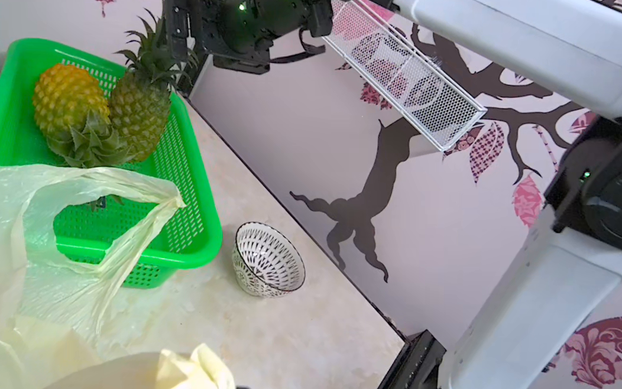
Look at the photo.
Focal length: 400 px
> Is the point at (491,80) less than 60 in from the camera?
yep
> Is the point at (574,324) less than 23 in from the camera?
yep
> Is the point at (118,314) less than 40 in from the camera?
yep
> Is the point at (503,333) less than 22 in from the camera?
yep
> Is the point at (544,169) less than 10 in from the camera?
nope
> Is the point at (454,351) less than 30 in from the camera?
yep
